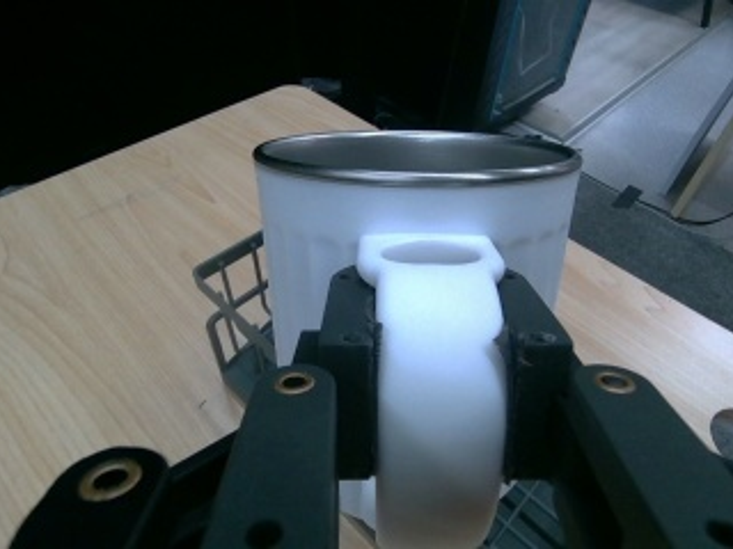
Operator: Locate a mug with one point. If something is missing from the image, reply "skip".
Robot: (x=415, y=218)
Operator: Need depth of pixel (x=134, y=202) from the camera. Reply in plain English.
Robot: From the lens, pixel (x=134, y=202) is about 44.0 cm away.
